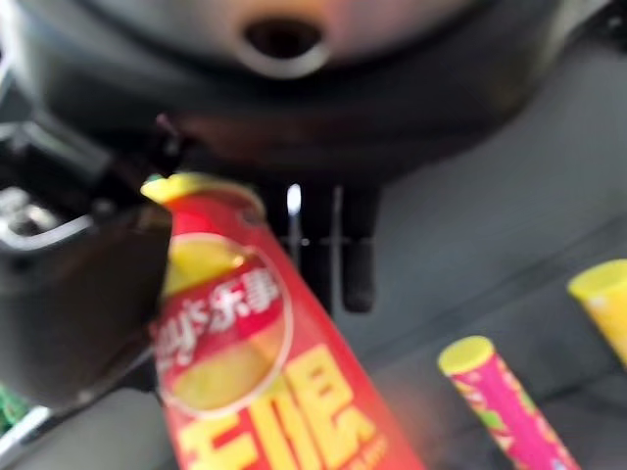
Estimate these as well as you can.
### Can you estimate how far point (403, 187) is from point (552, 213) (inches)? A rough figure will do.
9 inches or so.

### Can you estimate how far point (534, 230) is from point (340, 444) (inches)? A rough figure will do.
21 inches or so.

### Can you estimate how far point (95, 316) is from point (547, 218) (inches)? A rough figure will do.
23 inches or so.

### For this image, determine the depth of point (95, 316). Give it in inches. A rough figure will do.
The camera is 3 inches from point (95, 316).

### How far does point (403, 187) lie from the point of view of this shot (inches)? A rough figure will do.
21 inches from the camera.

### Along the viewing direction, how far away is point (552, 213) (inches)? A rough figure will do.
Point (552, 213) sits about 18 inches away.

### For this image, determine the depth of point (547, 218). Give it in inches. A rough figure will do.
Approximately 18 inches.

### Which object has the greater depth, point (534, 230) or point (330, 49)?
Farther: point (534, 230)

